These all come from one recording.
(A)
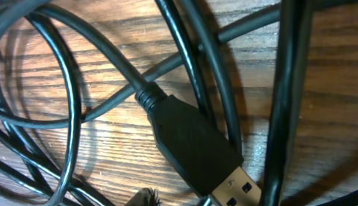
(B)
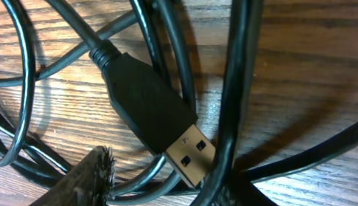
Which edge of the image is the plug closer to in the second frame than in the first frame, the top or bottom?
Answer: top
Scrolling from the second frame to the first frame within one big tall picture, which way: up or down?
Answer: up
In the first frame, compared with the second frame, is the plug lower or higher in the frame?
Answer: lower
